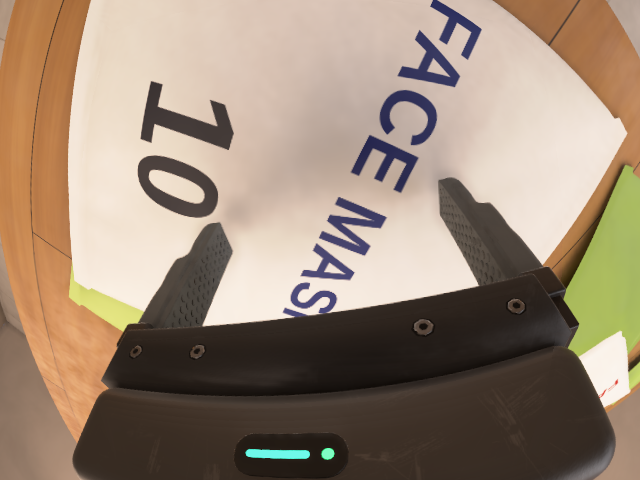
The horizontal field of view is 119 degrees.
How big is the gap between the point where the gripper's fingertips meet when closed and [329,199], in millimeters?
15

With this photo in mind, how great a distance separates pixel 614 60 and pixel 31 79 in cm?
41.3

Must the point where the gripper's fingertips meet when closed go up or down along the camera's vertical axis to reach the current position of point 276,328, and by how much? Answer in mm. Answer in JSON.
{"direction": "down", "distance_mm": 31}

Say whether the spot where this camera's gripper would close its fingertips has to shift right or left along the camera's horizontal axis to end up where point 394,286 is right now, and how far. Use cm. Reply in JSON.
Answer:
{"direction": "right", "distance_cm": 4.4}

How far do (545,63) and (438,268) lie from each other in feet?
0.473

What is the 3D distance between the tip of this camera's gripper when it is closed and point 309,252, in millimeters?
36

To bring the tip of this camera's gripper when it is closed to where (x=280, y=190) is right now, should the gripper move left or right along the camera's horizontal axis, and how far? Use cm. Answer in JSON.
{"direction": "left", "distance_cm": 2.5}

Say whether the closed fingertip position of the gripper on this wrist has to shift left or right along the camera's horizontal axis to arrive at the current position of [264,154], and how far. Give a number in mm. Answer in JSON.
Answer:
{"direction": "left", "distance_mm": 32}

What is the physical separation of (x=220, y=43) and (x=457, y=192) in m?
0.129

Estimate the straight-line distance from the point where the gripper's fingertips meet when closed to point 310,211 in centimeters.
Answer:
1.9

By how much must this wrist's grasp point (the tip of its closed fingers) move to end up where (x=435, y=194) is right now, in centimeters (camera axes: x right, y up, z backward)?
(6.0, 1.4, -1.0)

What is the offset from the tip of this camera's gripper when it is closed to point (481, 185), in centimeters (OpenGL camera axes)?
(8.9, 2.0, -0.8)

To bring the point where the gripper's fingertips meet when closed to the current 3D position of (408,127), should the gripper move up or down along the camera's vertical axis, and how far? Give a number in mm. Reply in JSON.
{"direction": "up", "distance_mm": 44}

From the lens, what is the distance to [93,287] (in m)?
0.218

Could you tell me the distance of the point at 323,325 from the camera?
6.4cm

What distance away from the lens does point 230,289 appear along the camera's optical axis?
7.88 inches

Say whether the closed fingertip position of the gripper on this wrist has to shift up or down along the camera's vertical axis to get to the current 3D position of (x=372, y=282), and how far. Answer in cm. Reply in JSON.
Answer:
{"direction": "down", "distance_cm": 3.8}

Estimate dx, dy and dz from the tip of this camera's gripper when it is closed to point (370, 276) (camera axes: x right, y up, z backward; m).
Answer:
(0.027, -0.034, -0.036)

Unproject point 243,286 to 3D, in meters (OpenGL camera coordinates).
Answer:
(-0.051, -0.031, -0.199)

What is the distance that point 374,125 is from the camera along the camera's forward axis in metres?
0.140
